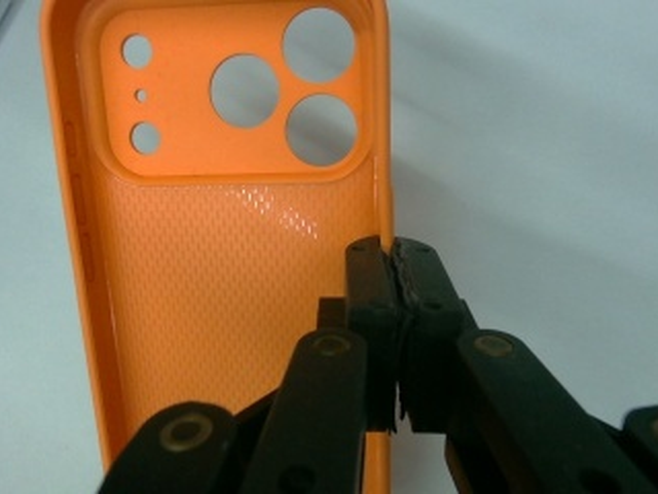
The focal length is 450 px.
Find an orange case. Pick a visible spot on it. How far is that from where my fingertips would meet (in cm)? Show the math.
Where the fingertips would meet: pixel (384, 272), depth: about 11.2 cm
Orange case: pixel (214, 225), depth: about 9.3 cm
Forward = object depth - fingertip depth = 9.3 - 11.2 = -1.9 cm
Right of the fingertips: about -3.7 cm
Down from the fingertips: about -1.1 cm
Total distance = sqrt(forward^2 + right^2 + down^2) = sqrt((-1.9)^2 + (-3.7)^2 + (-1.1)^2) = 4.3 cm
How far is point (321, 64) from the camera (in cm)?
15.2
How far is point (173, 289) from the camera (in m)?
0.096
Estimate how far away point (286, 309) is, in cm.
9.7
